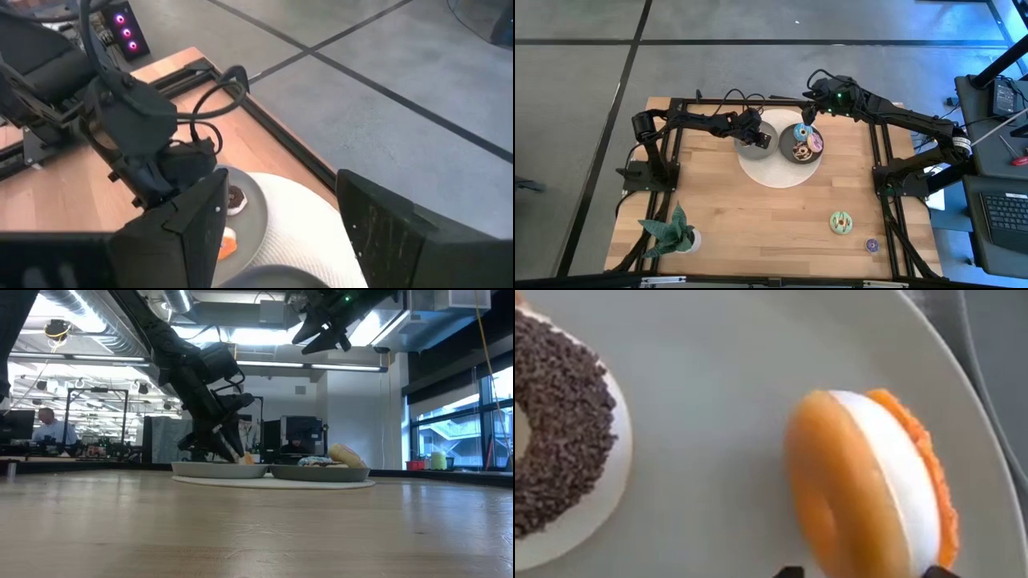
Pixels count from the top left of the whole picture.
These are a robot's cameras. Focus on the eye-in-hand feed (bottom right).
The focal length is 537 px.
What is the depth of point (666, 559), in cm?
12.5
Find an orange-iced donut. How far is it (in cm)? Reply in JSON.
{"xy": [866, 499], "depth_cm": 10.0}
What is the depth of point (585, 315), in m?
0.120
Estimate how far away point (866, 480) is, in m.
0.100
